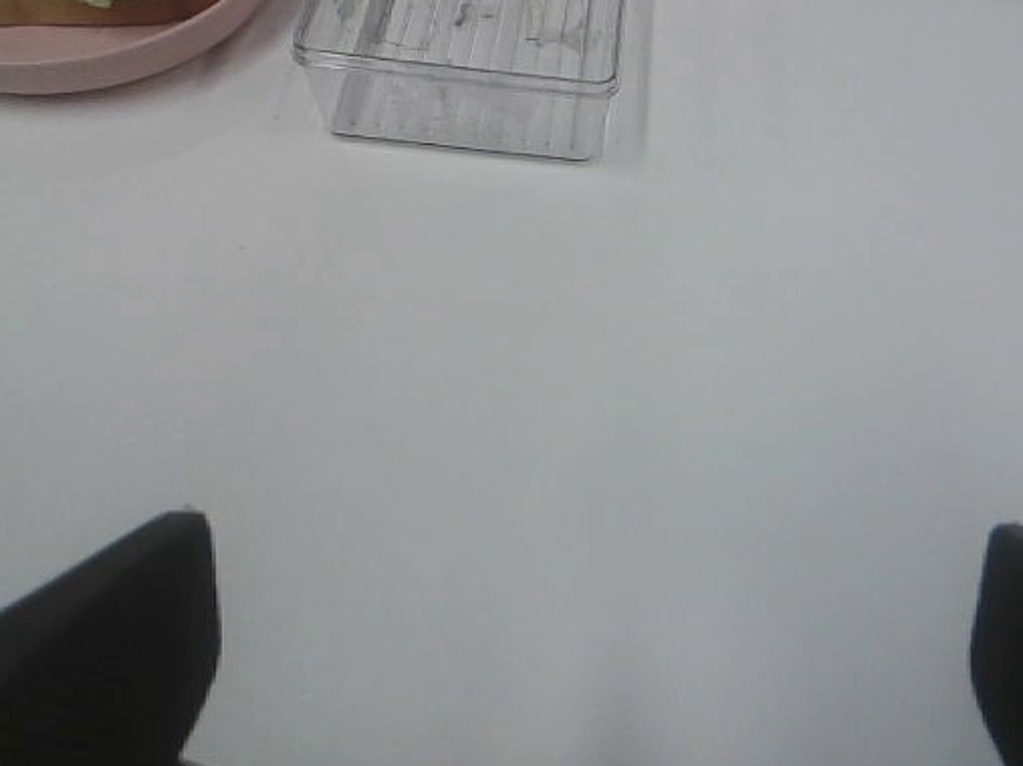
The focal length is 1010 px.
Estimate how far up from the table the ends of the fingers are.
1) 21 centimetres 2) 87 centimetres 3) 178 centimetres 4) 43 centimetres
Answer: 1
